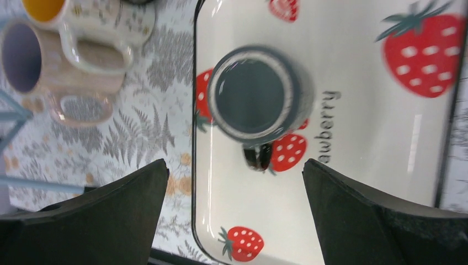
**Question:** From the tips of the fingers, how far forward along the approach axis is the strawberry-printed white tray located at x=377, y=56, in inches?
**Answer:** 4.9 in.

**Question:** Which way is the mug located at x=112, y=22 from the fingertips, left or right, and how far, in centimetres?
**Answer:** Left by 14.4 cm.

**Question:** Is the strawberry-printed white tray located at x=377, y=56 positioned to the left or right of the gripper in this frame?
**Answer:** Right.

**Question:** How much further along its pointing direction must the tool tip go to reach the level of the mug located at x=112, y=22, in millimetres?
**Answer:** 196 mm.

